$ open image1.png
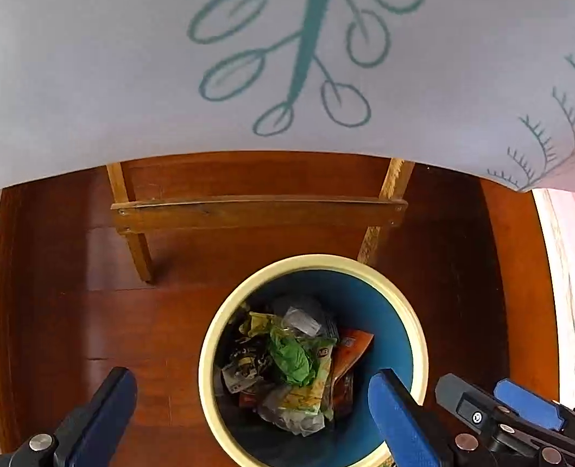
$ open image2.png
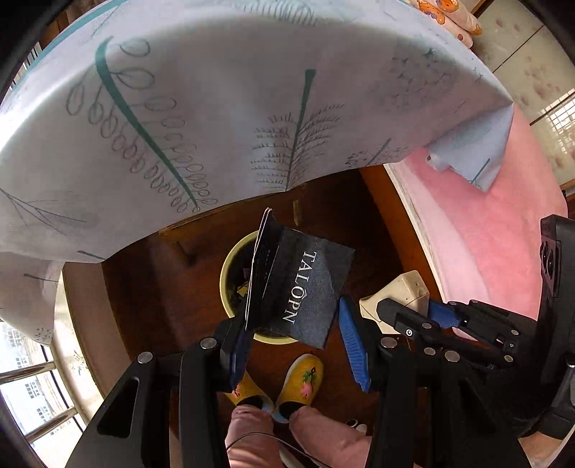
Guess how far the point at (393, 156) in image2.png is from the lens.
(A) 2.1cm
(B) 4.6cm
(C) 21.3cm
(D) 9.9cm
C
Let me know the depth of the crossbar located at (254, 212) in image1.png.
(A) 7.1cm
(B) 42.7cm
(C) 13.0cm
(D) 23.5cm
B
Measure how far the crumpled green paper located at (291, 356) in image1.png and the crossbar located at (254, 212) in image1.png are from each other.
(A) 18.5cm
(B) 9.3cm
A
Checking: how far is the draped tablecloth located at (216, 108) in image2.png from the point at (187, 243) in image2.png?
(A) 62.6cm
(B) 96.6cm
A
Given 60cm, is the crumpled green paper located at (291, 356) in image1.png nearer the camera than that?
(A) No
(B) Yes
B
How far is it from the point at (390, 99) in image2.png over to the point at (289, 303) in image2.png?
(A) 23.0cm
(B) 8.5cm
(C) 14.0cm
C
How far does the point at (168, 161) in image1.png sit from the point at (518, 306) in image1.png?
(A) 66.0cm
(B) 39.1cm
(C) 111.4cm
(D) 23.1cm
A
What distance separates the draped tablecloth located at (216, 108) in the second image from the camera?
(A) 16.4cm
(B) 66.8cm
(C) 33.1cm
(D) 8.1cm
D
